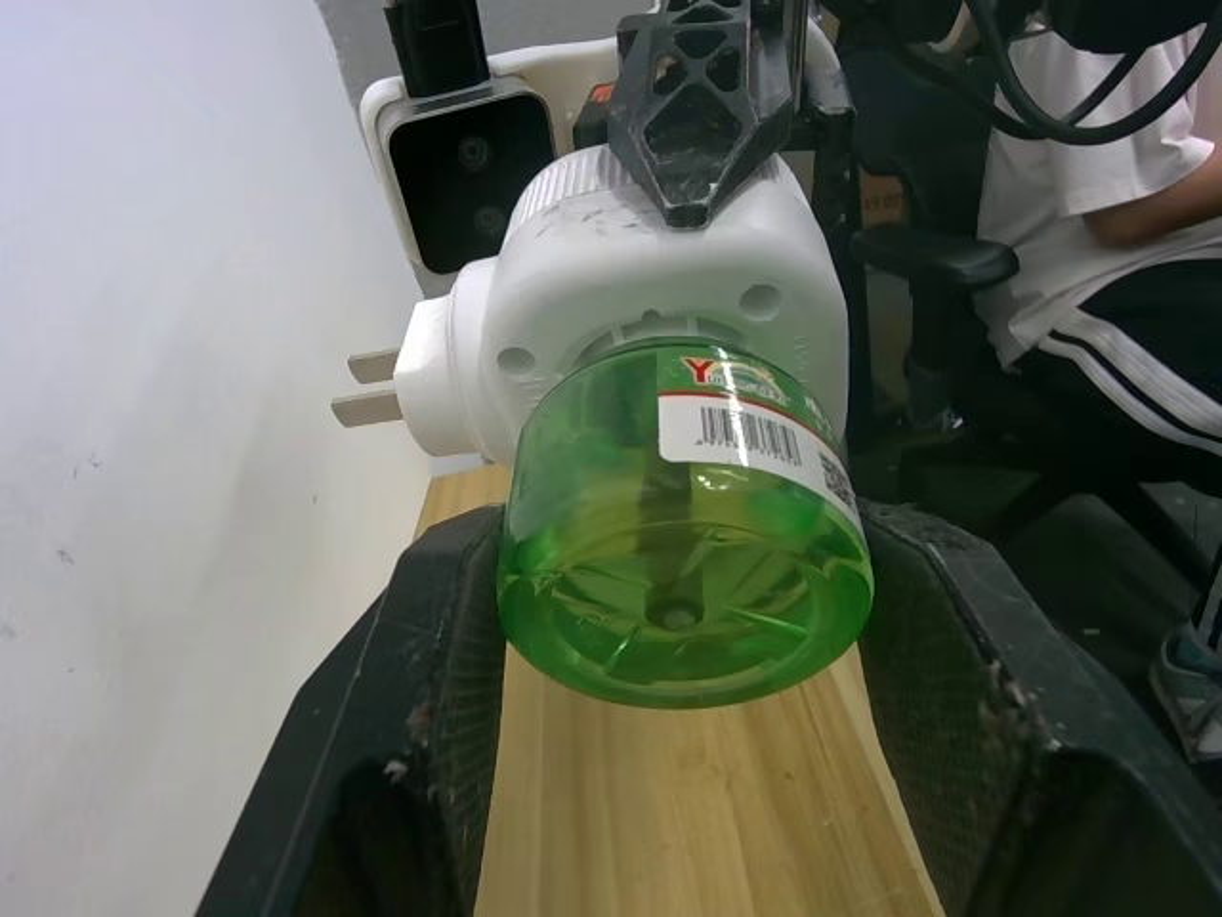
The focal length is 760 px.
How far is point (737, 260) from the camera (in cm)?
9.8
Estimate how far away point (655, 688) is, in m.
0.093
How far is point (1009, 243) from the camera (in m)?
0.942
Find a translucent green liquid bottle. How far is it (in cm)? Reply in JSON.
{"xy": [684, 562], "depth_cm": 7.9}
